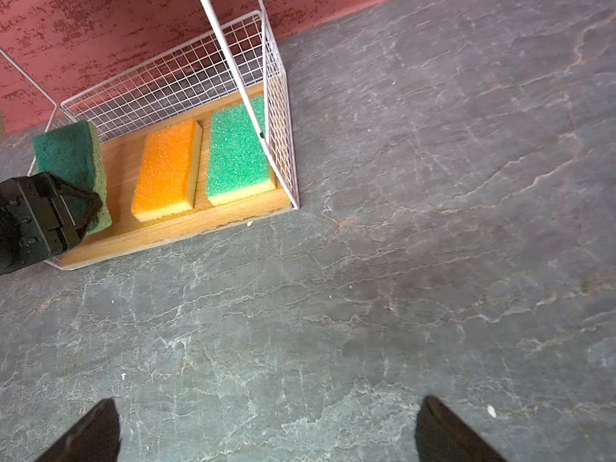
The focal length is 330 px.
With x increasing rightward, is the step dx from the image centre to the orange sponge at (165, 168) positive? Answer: no
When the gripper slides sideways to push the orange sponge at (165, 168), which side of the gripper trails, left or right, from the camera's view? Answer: right
